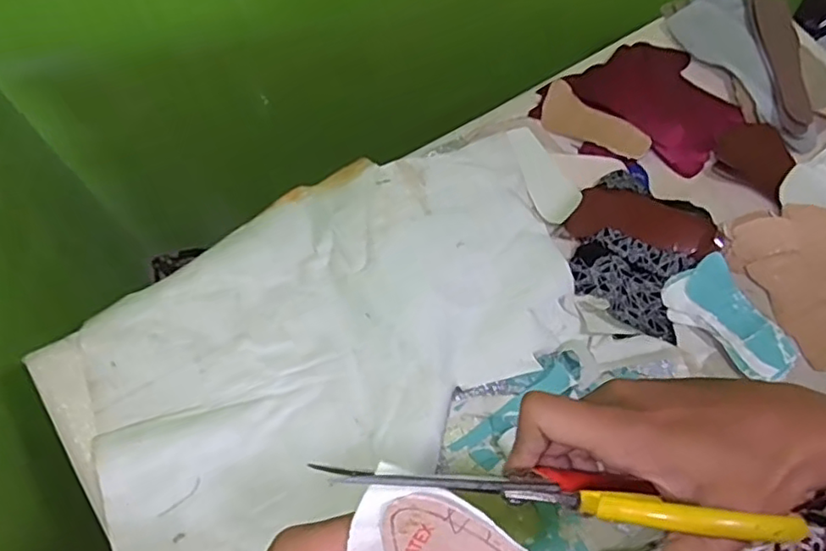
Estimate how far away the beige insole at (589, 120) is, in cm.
90.1
